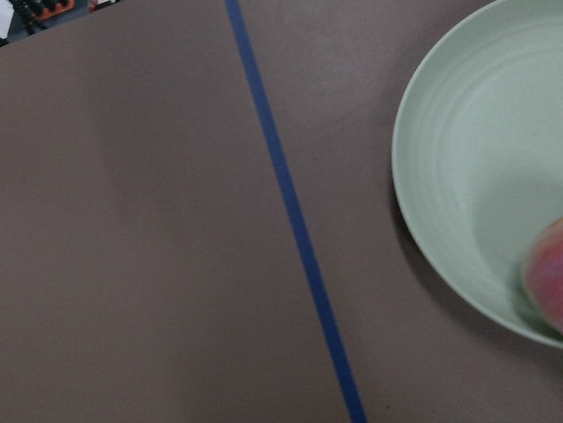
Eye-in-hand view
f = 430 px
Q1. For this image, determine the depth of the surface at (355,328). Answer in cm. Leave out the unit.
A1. 28.7

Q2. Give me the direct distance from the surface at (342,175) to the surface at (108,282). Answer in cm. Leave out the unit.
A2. 18.9

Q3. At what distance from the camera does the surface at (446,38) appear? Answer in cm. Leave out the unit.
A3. 26.8

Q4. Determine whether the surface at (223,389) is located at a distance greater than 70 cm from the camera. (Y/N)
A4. N.

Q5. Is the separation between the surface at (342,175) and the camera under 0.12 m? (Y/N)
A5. N.

